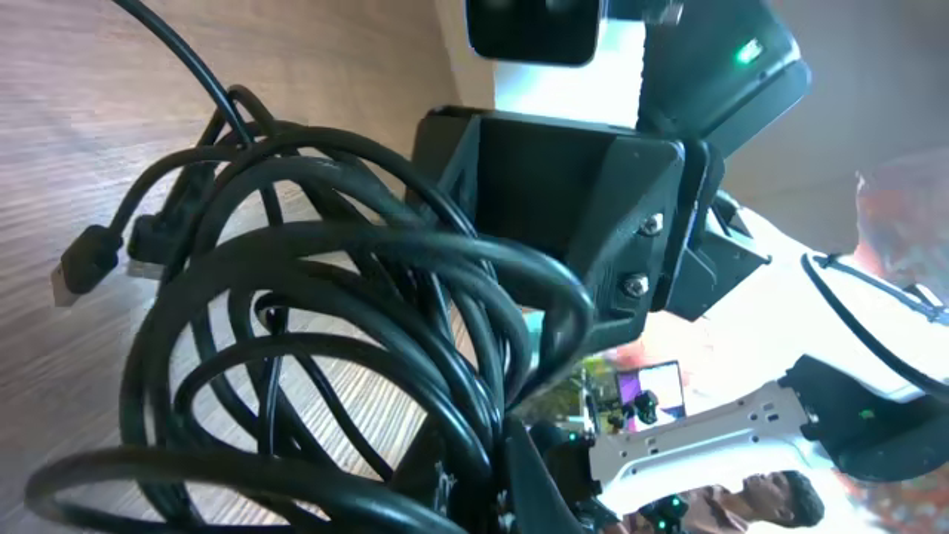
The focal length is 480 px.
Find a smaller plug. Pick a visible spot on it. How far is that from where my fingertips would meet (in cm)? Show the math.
Where the fingertips would meet: at (470, 438), depth ≈ 9.5 cm
Smaller plug: at (91, 257), depth ≈ 17.8 cm
Forward = object depth - fingertip depth = 17.8 - 9.5 = 8.3 cm
Right of the fingertips ≈ -14.3 cm
Down from the fingertips ≈ -3.8 cm
Total distance = √(forward² + right² + down²) = √(8.3² + (-14.3)² + (-3.8)²) = 17.0 cm
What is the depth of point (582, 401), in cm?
249.4
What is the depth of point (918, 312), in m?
0.311
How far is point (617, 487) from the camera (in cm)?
44.8
